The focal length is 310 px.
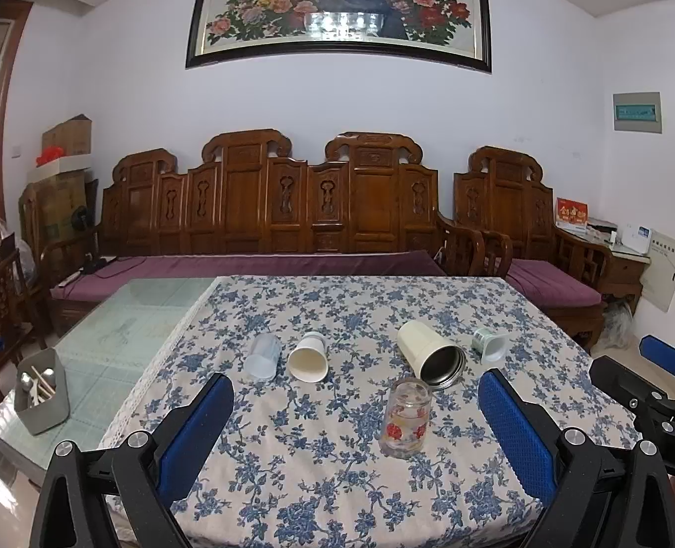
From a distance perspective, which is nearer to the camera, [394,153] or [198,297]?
[198,297]

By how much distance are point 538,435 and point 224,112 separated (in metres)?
1.853

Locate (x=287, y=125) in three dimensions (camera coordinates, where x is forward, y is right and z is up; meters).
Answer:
(1.514, -0.280, 0.812)

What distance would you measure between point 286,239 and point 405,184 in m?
0.696

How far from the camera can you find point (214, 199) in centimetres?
156.9

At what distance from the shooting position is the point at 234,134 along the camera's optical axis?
1.496 meters

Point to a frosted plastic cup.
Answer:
(264, 356)

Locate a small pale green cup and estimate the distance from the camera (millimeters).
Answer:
(492,344), 536 millimeters

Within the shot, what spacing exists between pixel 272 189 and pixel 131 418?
1367 mm

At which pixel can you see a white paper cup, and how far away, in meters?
(309, 355), 0.500 meters

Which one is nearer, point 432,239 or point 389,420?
point 389,420

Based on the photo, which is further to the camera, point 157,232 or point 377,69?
point 157,232

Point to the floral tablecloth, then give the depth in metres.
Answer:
(338, 487), 0.312 metres

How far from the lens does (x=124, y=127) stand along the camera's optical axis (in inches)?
57.90

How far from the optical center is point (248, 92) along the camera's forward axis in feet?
4.741

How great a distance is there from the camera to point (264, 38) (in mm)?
1320

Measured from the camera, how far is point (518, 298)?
2.719ft

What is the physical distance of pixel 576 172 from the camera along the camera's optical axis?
150.7 cm

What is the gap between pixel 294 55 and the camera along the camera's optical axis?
137.1cm

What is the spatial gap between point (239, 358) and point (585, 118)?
241.9cm

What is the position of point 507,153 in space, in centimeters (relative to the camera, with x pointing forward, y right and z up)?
(149.1, 98.1, 72.3)

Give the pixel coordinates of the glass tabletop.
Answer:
[124, 323]
